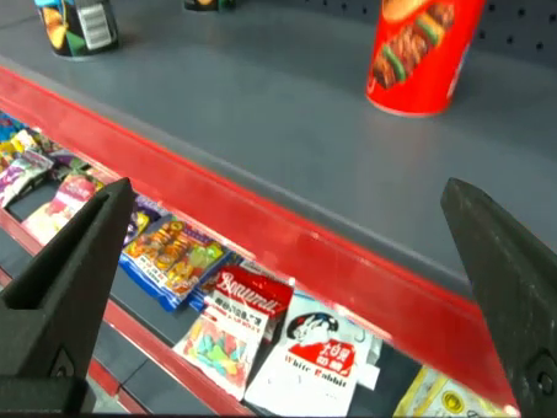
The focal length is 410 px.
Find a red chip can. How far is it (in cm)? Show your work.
Position in the image: (429, 17)
Endpoints: (376, 38), (464, 53)
Size in the image = sqrt((464 - 376)**2 + (53 - 38)**2) = 89 px
Real size ~ 5.9 cm
Distance from the camera = focal length * real size / size in the image = 410 * 5.9 / 89 = 27.2 cm
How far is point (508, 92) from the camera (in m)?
0.342
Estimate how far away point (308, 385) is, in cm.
55.4
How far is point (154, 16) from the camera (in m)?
0.476
